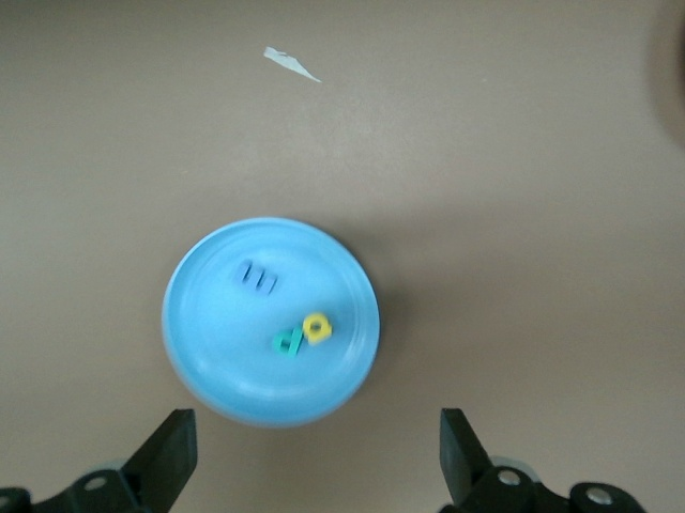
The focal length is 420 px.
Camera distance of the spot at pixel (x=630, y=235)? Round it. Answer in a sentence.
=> Seen from the camera, the spot at pixel (x=630, y=235) lies at a depth of 39cm.
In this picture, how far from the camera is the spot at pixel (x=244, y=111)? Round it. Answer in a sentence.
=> The distance from the camera to the spot at pixel (x=244, y=111) is 37cm.
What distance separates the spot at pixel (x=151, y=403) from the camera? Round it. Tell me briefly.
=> The spot at pixel (x=151, y=403) is at a depth of 42cm.
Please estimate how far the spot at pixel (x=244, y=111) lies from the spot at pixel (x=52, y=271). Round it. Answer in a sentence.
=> The segment joining the spot at pixel (x=244, y=111) and the spot at pixel (x=52, y=271) has a length of 24cm.
